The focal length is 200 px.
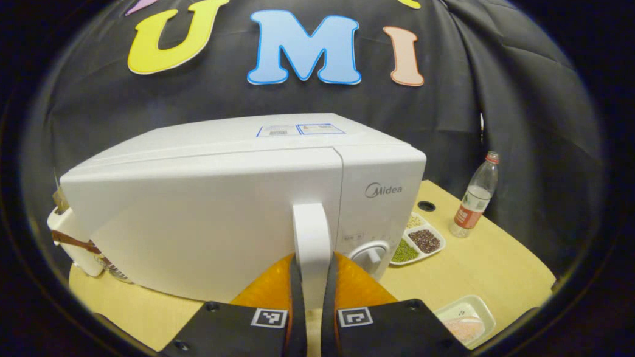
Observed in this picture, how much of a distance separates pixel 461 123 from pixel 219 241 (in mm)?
950

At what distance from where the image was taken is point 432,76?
581 mm

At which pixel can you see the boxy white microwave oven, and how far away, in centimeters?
[216, 204], 12.0 centimeters

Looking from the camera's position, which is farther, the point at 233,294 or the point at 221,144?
the point at 233,294

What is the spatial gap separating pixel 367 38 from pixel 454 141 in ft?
1.973

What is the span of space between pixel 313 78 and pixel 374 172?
49.2 centimetres

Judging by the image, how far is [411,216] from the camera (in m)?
0.444

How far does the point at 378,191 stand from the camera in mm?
140

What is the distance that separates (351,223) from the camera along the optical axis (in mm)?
148

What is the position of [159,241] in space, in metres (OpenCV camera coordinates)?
(-0.143, 0.067, 0.125)

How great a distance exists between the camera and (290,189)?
125 mm

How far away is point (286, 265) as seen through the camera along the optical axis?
0.376ft

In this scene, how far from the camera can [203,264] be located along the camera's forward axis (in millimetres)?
145

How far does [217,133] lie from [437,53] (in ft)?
2.937

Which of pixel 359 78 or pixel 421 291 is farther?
pixel 359 78

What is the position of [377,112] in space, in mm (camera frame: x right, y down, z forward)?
(206, -253, 607)

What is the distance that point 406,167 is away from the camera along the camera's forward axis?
0.451ft

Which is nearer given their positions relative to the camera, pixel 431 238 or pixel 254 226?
pixel 254 226
